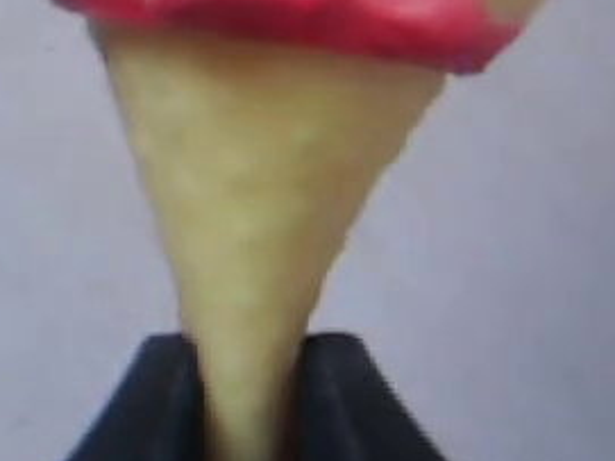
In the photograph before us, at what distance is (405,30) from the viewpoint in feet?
0.30

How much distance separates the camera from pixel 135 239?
0.33 metres

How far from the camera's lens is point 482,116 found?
13.51 inches

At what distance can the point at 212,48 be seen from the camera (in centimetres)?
9.5

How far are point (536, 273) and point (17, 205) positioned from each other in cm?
15.7

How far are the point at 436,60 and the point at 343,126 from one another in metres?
0.01

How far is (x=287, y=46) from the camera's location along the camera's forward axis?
3.70 inches

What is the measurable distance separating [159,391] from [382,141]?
0.03 metres

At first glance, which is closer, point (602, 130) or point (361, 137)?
point (361, 137)

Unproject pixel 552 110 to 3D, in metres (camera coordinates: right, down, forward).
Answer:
(0.075, -0.037, 0.346)

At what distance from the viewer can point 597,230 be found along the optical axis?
13.75 inches

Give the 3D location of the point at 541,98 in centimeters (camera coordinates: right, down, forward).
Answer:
(7.2, -4.1, 34.6)

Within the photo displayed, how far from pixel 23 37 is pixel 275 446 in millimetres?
239

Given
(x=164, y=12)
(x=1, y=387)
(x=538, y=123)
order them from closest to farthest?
1. (x=164, y=12)
2. (x=1, y=387)
3. (x=538, y=123)

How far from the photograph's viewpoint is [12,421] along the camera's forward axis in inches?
12.73

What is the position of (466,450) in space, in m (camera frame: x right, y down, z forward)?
(0.047, 0.065, 0.345)

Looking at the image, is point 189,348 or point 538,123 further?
point 538,123

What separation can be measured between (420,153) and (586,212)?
54mm

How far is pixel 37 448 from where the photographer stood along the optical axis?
32.5 cm

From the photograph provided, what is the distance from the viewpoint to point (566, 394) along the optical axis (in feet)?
1.15

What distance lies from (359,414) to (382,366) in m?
0.24

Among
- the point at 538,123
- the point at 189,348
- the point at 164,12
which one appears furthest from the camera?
the point at 538,123

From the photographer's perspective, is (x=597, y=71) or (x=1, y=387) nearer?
(x=1, y=387)
